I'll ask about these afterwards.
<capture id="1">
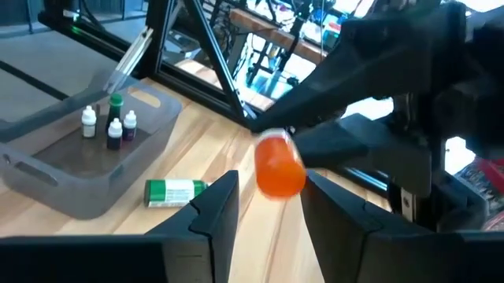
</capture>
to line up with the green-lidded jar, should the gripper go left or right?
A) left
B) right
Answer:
A) left
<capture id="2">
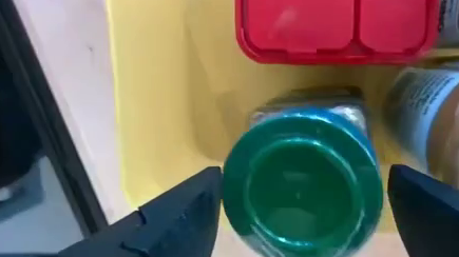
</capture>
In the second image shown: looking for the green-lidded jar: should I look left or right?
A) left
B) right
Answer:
B) right
